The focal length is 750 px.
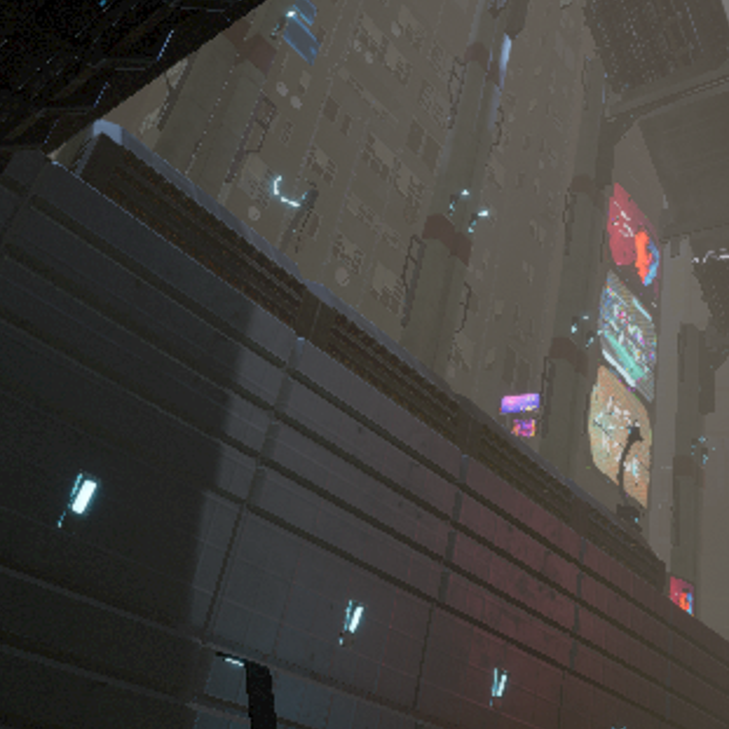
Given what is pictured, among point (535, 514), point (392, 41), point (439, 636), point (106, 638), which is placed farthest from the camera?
point (392, 41)

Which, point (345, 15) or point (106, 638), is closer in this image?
point (106, 638)

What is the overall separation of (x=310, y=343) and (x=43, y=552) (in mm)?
6691

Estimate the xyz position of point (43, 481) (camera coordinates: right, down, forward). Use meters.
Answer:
(-4.91, 1.75, 11.02)

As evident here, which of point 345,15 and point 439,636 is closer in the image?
point 439,636

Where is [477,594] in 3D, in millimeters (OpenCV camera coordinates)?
(2515, 5331, 18666)

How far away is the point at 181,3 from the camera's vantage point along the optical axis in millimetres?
6167

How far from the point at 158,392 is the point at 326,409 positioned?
13.5 feet

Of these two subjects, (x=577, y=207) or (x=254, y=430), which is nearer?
(x=254, y=430)

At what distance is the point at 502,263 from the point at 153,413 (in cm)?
3300

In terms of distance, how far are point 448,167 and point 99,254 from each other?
62.6ft

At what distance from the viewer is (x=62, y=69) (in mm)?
7194

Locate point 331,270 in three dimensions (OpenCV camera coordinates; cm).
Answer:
(-159, -425, 3291)

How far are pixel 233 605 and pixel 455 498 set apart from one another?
22.9ft

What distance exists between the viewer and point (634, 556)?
27.0m

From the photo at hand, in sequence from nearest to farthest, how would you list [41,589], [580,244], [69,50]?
[69,50] < [41,589] < [580,244]

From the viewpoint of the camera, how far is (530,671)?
20354 mm

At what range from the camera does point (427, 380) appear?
19.1m

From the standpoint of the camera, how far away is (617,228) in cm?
5368

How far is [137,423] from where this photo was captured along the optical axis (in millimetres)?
12123

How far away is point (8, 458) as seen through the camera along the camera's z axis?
34.9ft

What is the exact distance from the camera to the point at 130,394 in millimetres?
12074

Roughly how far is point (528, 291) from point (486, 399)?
7373mm
